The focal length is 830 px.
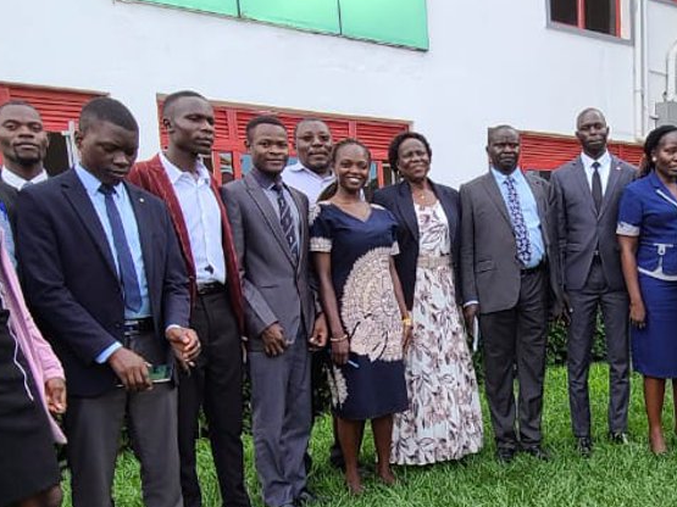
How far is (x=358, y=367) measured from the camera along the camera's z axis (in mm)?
4269

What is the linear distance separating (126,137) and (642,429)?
356 centimetres

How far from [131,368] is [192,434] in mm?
703

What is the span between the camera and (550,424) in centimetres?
543

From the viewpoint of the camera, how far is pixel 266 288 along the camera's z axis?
155 inches

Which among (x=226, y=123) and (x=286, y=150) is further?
(x=226, y=123)

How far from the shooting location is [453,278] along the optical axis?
4604 millimetres

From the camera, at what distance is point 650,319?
437cm

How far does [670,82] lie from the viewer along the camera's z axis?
10873 millimetres

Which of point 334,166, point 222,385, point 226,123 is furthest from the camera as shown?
point 226,123

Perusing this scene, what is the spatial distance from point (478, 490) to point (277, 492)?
3.21 ft

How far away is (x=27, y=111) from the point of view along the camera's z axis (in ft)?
14.3

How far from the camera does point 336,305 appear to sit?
4.24 metres

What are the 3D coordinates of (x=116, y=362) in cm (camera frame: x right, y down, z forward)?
(-71, 37, 309)

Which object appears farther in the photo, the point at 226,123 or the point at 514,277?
the point at 226,123

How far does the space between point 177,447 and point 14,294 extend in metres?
0.97

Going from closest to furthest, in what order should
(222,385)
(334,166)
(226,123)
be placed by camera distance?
(222,385), (334,166), (226,123)

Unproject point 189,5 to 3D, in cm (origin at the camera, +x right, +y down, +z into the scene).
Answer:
(-125, -224, 814)

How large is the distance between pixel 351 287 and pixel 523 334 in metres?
1.08

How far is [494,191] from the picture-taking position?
180 inches

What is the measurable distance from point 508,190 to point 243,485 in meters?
2.08

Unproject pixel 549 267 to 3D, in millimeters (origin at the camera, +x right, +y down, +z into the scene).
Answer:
(1218, 78, 4671)

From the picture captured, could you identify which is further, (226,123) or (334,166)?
(226,123)
